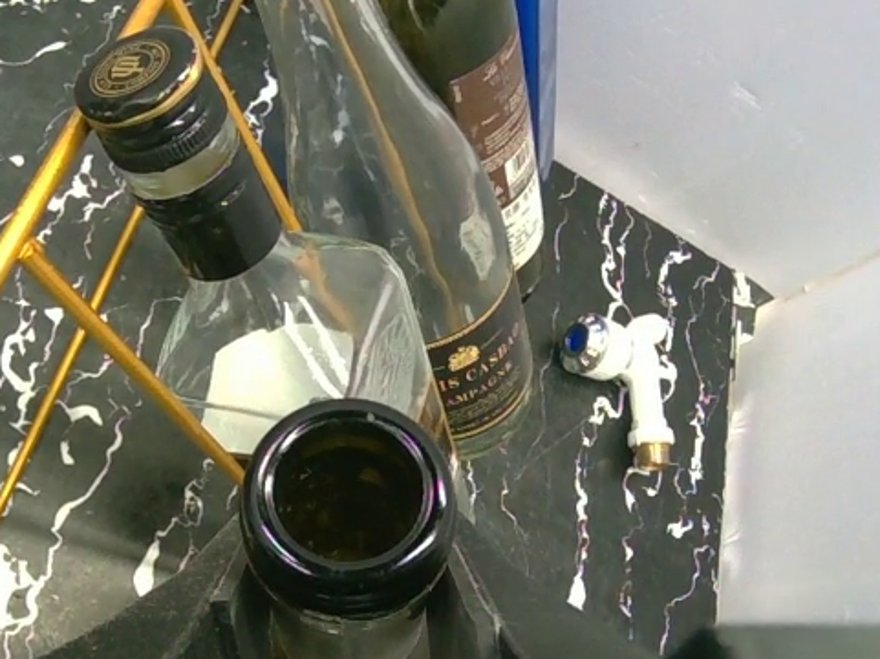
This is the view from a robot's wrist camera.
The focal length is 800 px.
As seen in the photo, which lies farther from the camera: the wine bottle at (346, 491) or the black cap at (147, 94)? The black cap.
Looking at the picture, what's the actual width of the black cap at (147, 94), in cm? 2.6 centimeters.
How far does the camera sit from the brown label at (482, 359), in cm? 33.7 centimeters.
